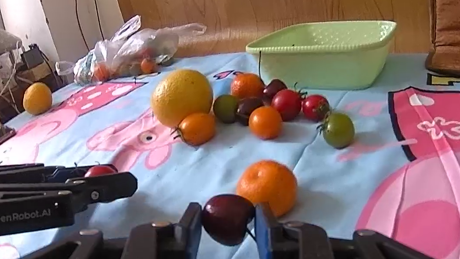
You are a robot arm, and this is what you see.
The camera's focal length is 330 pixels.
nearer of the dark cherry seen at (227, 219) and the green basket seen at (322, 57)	dark cherry
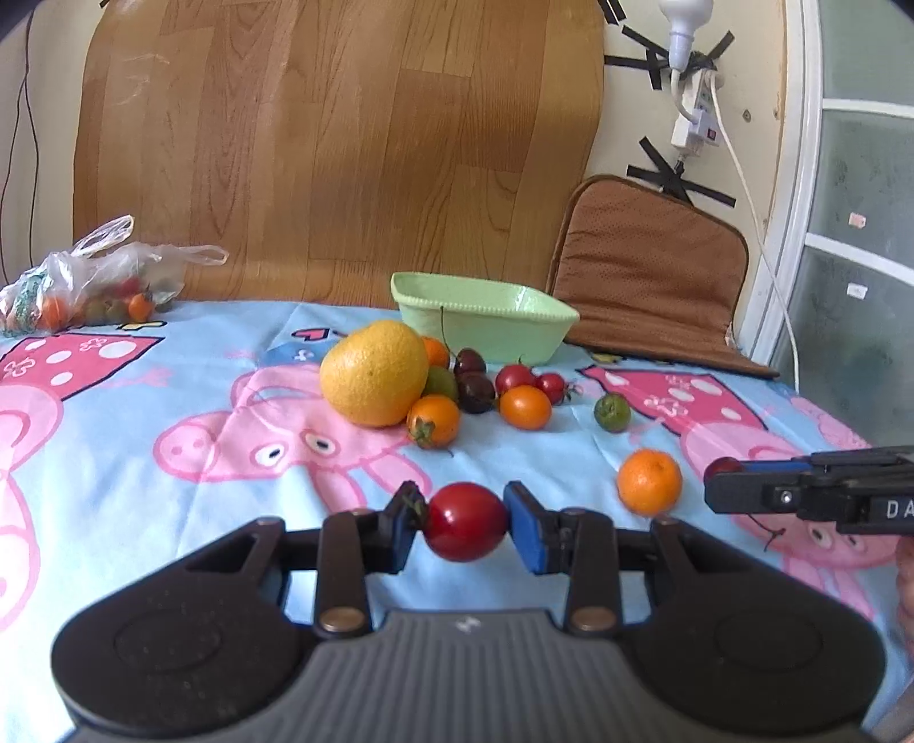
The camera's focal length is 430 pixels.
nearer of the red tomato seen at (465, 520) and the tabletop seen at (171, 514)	red tomato
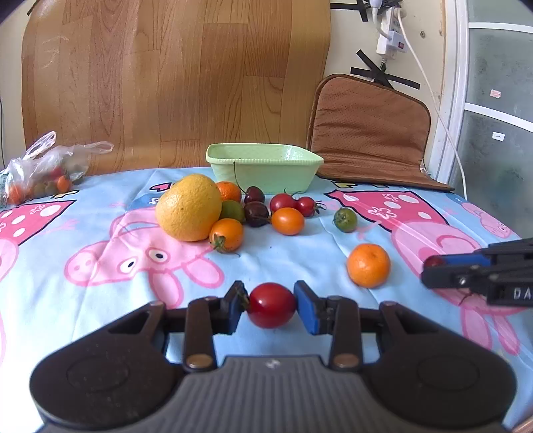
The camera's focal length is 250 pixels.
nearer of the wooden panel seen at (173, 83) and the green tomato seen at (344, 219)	green tomato
